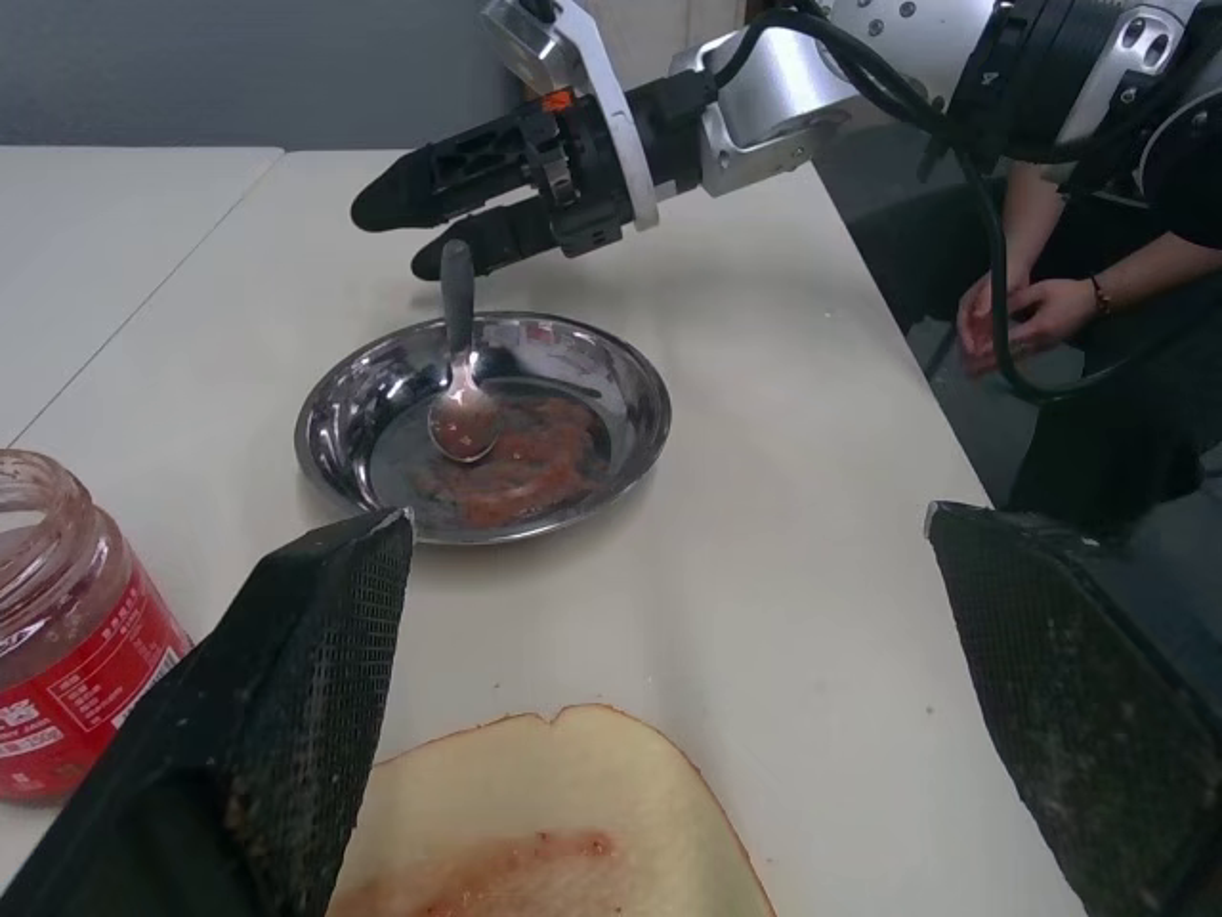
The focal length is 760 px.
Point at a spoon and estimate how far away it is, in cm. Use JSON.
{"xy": [464, 421], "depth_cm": 29.4}
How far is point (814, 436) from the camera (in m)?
0.309
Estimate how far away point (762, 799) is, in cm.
19.6
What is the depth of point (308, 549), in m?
0.080
